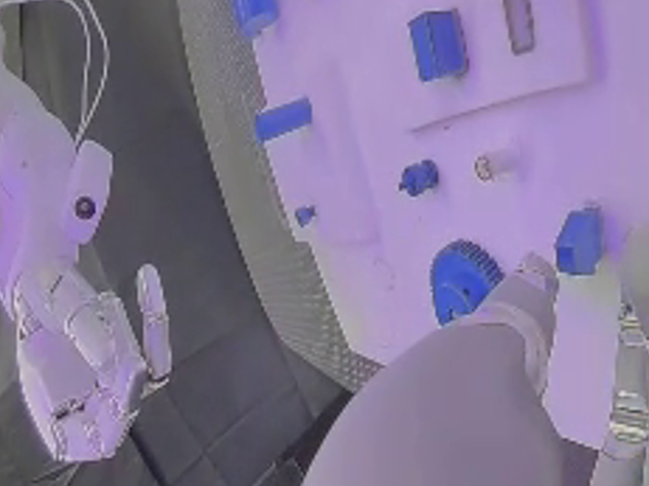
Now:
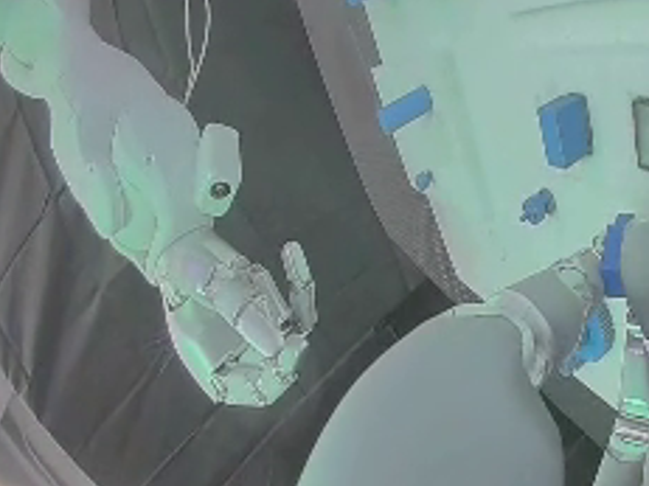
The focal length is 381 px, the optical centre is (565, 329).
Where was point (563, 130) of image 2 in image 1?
[435, 37]
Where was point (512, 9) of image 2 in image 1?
out of view
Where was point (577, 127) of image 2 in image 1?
[450, 35]
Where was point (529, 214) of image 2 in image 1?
[408, 184]
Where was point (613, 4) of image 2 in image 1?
out of view
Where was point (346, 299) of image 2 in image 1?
[246, 432]
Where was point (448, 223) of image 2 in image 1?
[334, 279]
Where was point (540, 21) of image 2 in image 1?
out of view
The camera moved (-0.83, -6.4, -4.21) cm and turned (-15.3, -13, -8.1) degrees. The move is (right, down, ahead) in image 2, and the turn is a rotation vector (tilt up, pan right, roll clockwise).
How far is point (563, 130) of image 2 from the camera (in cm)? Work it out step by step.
Match in image 1: (435, 37)
Lens distortion: too large to triangulate
Estimated depth ~ 14.5 cm
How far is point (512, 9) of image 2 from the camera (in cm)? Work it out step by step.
Match in image 1: out of view, so can't triangulate
Estimated depth ~ 14.9 cm
